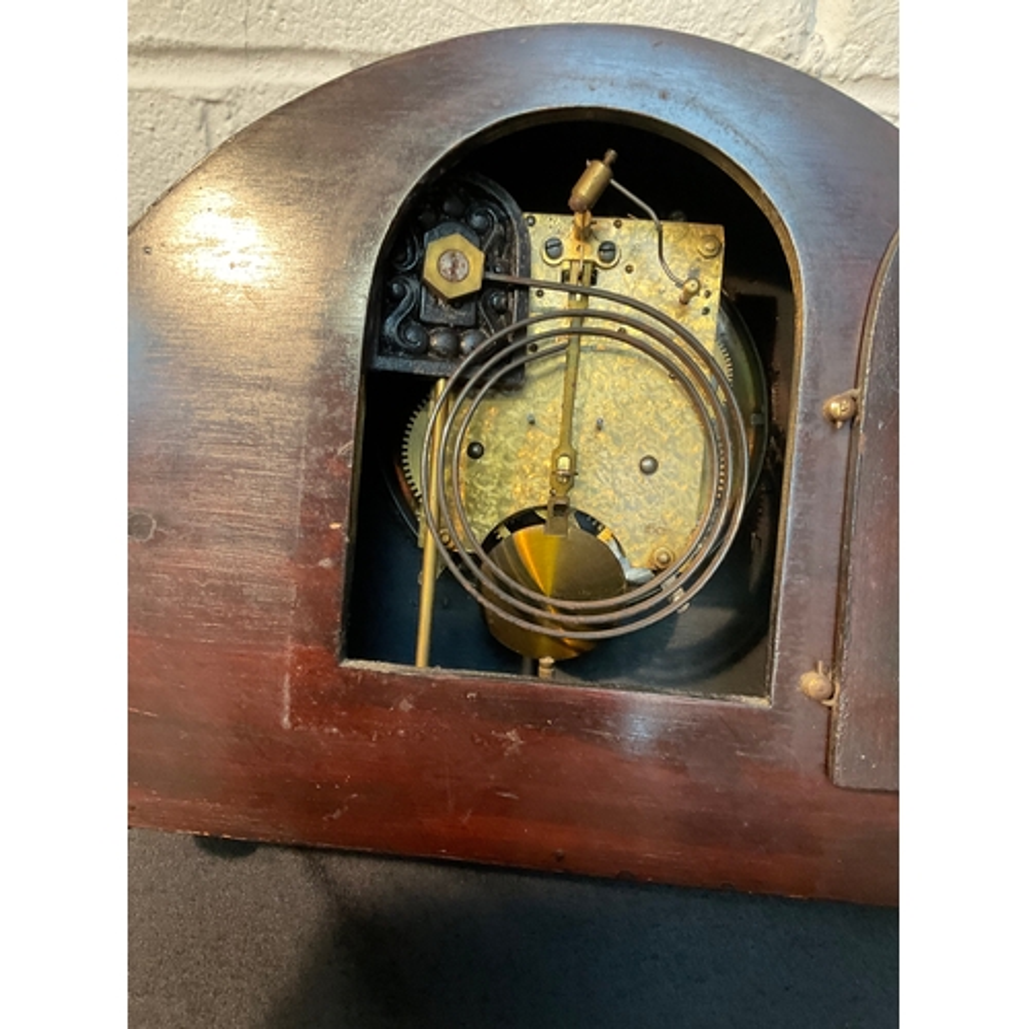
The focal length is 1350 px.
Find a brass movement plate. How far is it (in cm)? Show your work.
Position in the image: (606, 400)
Edge pixels: (577, 507), (651, 223)
Size in pixels = sqrt((651 - 577)^2 + (507 - 223)^2) = 293 px
Actual size ≈ 8.5 cm
Distance from the camera = focal length * actual size / size in pixels = 1350 * 8.5 / 293 = 39.2 cm
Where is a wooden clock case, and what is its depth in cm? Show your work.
Position in the image: (301, 447)
Edge pixels: (418, 52), (579, 867)
Size in pixels = sqrt((579 - 418)^2 + (867 - 52)^2) = 831 px
Actual size ≈ 21.6 cm
Distance from the camera = focal length * actual size / size in pixels = 1350 * 21.6 / 831 = 35.1 cm
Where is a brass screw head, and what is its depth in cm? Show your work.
Position in the image: (453, 266)
Edge pixels: (451, 299), (455, 233)
Size in pixels = sqrt((455 - 451)^2 + (299 - 233)^2) = 66 px
Actual size ≈ 1.8 cm
Distance from the camera = focal length * actual size / size in pixels = 1350 * 1.8 / 66 = 36.8 cm
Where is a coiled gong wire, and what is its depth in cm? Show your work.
Position in the image: (542, 348)
Edge pixels: (562, 636), (608, 291)
Size in pixels = sqrt((608 - 562)^2 + (636 - 291)^2) = 348 px
Actual size ≈ 9.7 cm
Distance from the camera = focal length * actual size / size in pixels = 1350 * 9.7 / 348 = 37.6 cm
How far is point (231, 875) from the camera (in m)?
0.458
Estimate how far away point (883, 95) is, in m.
0.440
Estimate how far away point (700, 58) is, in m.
0.352
